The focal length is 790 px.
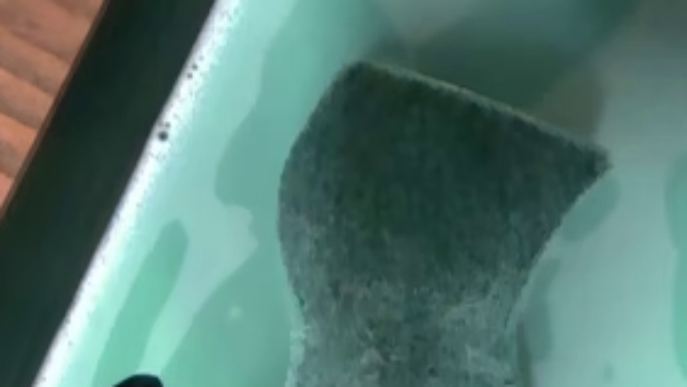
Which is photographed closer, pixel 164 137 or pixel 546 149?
pixel 546 149

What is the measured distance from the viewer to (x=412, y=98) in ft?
0.55

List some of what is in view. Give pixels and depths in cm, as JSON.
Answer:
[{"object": "dark sponge", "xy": [405, 310], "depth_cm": 16.7}]

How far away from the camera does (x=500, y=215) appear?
0.17 metres

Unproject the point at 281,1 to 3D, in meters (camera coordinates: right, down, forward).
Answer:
(-0.015, -0.049, 0.204)

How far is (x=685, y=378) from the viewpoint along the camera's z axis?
191mm

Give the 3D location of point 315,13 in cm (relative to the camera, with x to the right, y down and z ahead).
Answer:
(-0.6, -4.6, 20.3)

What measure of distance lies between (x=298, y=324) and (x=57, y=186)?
74mm

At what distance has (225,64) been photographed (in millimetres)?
204

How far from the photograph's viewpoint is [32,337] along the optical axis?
0.673 ft

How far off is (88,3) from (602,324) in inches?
6.03

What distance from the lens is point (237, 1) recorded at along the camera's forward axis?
0.20m

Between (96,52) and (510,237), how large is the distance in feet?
0.38

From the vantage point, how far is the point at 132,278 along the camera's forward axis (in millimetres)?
203

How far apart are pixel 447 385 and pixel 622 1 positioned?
108 mm

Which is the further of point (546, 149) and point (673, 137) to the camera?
point (673, 137)

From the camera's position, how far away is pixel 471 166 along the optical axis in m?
0.17
